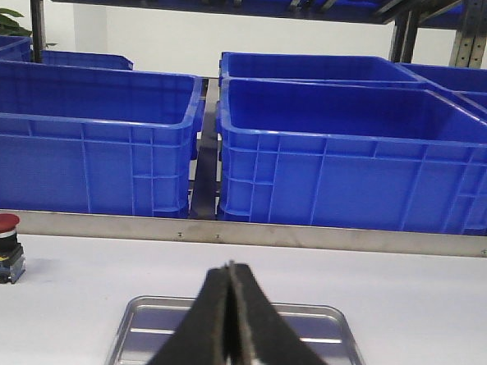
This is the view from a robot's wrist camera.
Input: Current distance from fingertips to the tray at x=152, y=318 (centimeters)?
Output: approximately 33.5cm
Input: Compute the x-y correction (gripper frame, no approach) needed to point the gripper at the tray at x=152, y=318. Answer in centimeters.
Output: 7.6cm to the left / 20.8cm down
